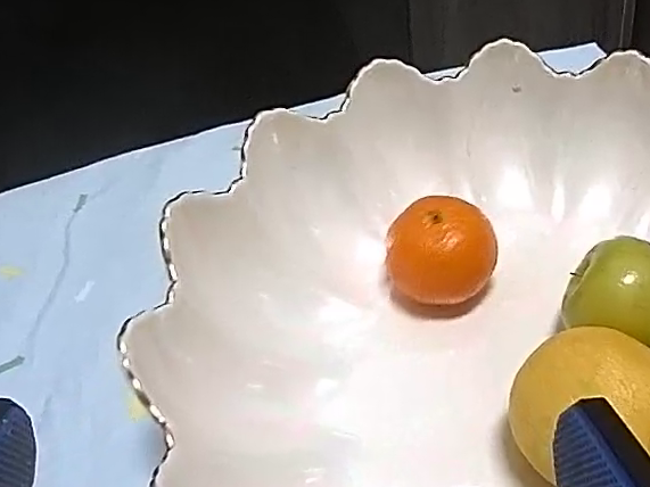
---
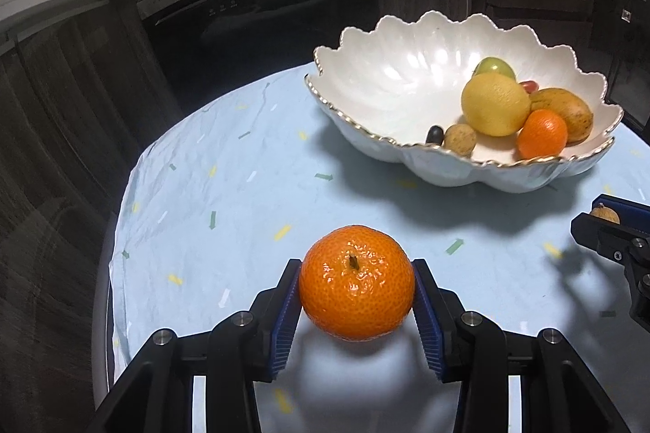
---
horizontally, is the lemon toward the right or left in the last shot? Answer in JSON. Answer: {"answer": "right"}
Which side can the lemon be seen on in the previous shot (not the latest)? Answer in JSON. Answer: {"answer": "right"}
